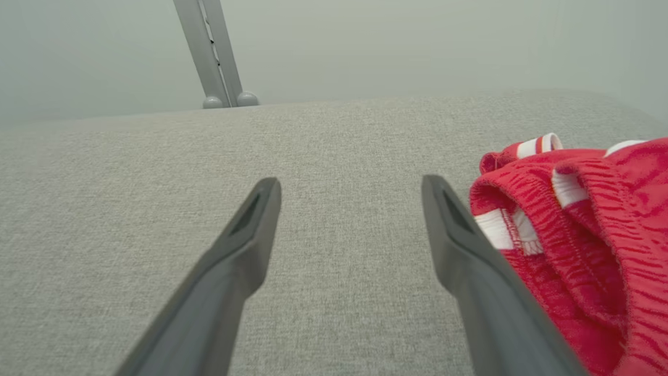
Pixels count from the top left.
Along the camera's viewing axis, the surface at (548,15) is 22.9 in out.
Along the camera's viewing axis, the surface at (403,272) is 8.0 in out.
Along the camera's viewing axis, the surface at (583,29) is 23.5 in out.
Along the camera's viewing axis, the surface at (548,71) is 25.5 in out.
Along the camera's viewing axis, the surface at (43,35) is 23.7 in out.
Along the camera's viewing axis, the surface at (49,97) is 26.8 in out.
